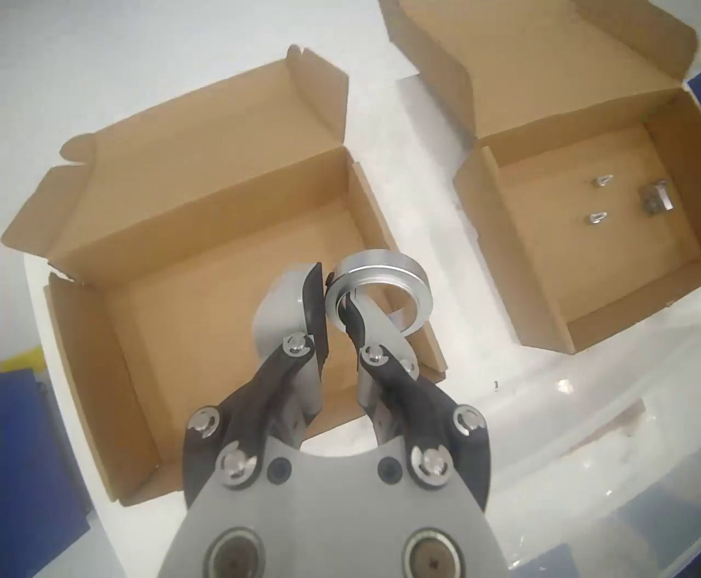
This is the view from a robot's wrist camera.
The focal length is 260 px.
How far into the scene is pixel (142, 354), counting from the camera (centimetres)? Return JSON.
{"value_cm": 29.1}
How far off is pixel (242, 117) from whoever took this picture (centimetres)? Return JSON.
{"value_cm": 34.1}
please estimate depth for pixel (575, 173)
[centimetres] Return JSON.
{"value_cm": 31.3}
How far is pixel (575, 173) located from pixel (323, 107) (centimetres)? Return JSON.
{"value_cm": 32.3}
Looking at this photo, what's the depth of pixel (620, 300) (centimetres)? Return JSON.
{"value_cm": 29.3}
i need the depth for pixel (323, 107)
[centimetres] Return JSON.
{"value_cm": 27.8}
So how far away from us is pixel (523, 67) in this picture (centimetres)? Return JSON.
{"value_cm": 26.8}
Compute the depth of pixel (237, 217) in camera coordinates. [centimetres] Return JSON.
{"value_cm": 27.9}
